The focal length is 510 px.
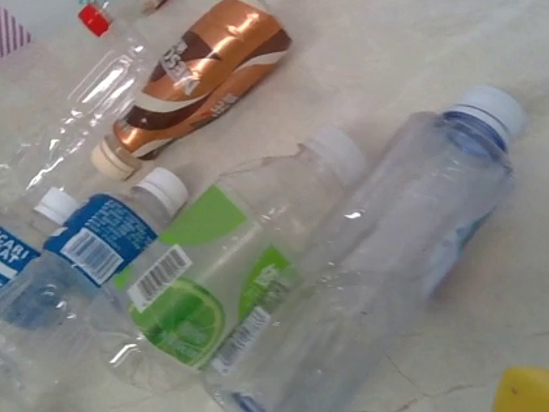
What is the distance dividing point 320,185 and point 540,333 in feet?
0.37

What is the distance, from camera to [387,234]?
220 mm

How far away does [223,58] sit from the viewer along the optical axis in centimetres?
32.9

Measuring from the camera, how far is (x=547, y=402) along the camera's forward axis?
0.272 feet

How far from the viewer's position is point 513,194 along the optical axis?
0.25 m

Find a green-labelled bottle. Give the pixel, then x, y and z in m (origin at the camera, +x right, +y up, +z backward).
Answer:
[209,280], at (-0.030, -0.034, -0.235)

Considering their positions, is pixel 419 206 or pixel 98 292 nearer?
pixel 419 206

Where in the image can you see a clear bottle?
(378, 267)

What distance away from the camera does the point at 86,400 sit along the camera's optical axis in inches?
11.55

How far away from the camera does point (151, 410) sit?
10.71 inches

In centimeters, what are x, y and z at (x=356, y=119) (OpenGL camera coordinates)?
(4.9, 5.3, -31.7)

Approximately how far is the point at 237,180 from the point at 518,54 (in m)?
0.17

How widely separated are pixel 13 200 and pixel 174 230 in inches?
7.80

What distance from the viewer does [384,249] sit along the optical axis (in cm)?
21.7

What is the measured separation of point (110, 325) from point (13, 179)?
0.20 metres

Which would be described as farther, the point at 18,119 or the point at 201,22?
the point at 18,119

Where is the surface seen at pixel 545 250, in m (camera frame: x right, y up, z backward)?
(0.117, -0.019, -0.232)

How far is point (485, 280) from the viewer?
23.6cm

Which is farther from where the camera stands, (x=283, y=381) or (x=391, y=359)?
(x=391, y=359)
